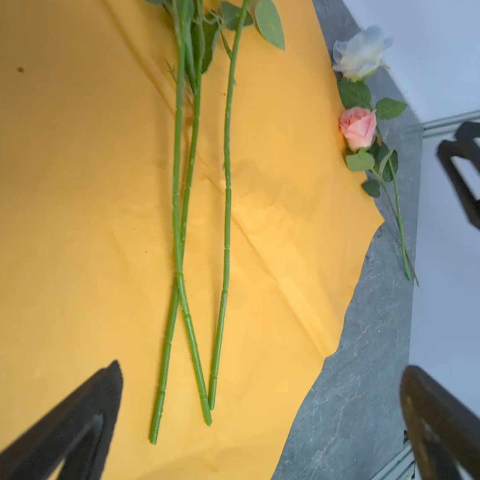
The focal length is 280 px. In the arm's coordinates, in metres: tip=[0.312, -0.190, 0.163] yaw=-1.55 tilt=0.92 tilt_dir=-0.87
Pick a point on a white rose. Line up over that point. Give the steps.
White rose: pixel (356, 54)
Spot straight below the gripper: (98, 311)
Error right in the image ≈ 0.299 m
Error up in the image ≈ 0.282 m
Image right, in the arm's axes = (cos(yaw), sin(yaw)) = (cos(-1.55), sin(-1.55)) = (0.021, -1.000)
Image up, in the arm's axes = (-sin(yaw), cos(yaw)) = (1.000, 0.021)
Move = error right × image right + error up × image up = 0.299 × (0.021, -1.000) + 0.282 × (1.000, 0.021) = (0.288, -0.293) m
Target = tip + move = (0.312, -0.190) + (0.288, -0.293) = (0.600, -0.483) m
Distance to move = √(0.288² + (-0.293)²) = 0.411 m
Lined up before moving (within 0.02 m)? 0.411 ≥ 0.02, so no
